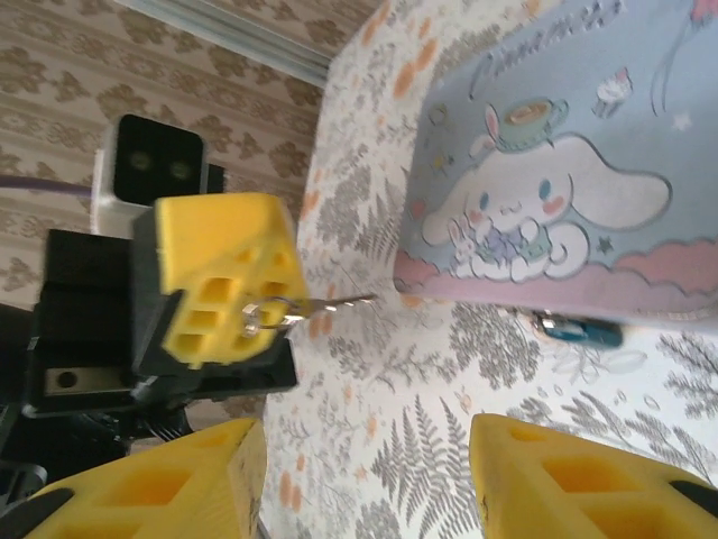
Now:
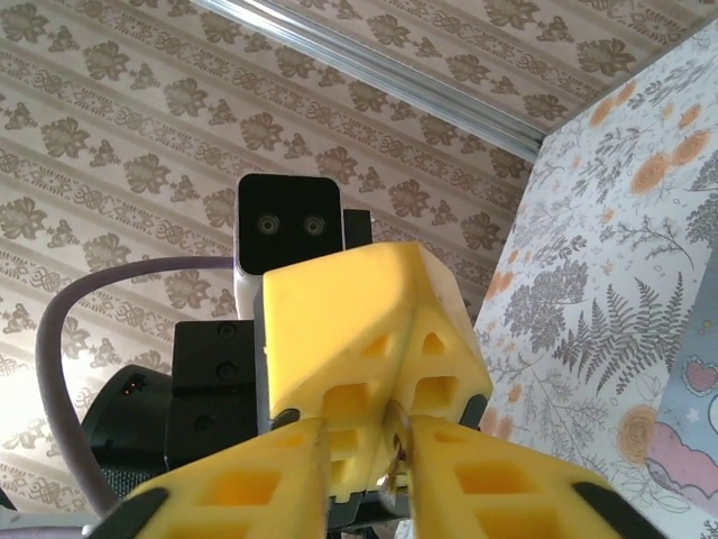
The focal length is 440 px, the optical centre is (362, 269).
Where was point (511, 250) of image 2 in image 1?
[315, 171]
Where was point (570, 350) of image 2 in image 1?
[365, 240]
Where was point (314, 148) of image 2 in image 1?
[92, 88]
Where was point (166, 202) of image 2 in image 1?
out of view
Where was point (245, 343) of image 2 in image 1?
moved
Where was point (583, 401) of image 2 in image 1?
[377, 276]
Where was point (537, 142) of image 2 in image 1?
[326, 67]
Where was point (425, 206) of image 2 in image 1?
[230, 140]
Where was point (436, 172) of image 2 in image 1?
[235, 105]
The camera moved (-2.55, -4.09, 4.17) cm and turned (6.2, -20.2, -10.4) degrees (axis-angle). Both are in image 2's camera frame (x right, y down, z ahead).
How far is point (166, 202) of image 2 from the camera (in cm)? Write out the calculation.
In image 1: out of view, so can't triangulate
Depth by eye ≈ 70.4 cm
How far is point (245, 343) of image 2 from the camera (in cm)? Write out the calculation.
In image 1: it moved, so can't triangulate
Depth by eye ≈ 14.6 cm
